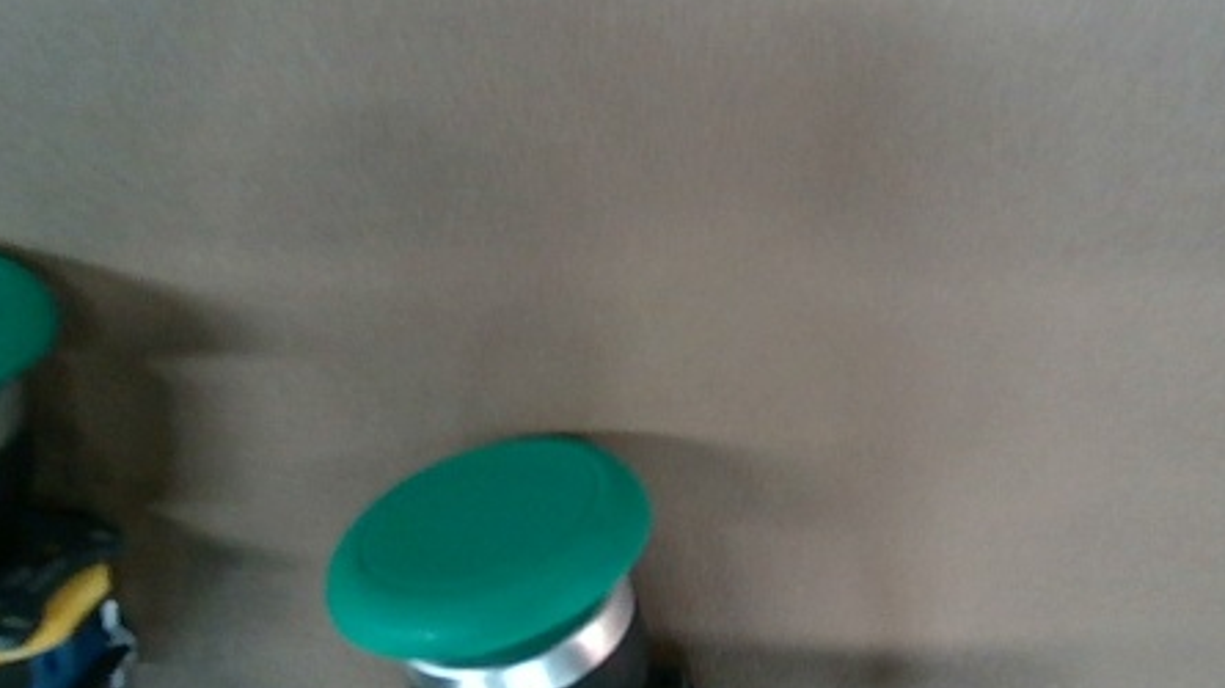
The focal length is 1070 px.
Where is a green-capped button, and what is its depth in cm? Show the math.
Position in the image: (502, 546)
Endpoints: (332, 608), (645, 503)
Size in the image = sqrt((645 - 332)^2 + (608 - 503)^2) = 330 px
Physical size: about 3.7 cm
Depth = focal length * physical size / size in the image = 1070 * 3.7 / 330 = 12.0 cm
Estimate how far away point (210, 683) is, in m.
0.163
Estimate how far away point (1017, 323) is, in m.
0.129
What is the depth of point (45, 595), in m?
0.135
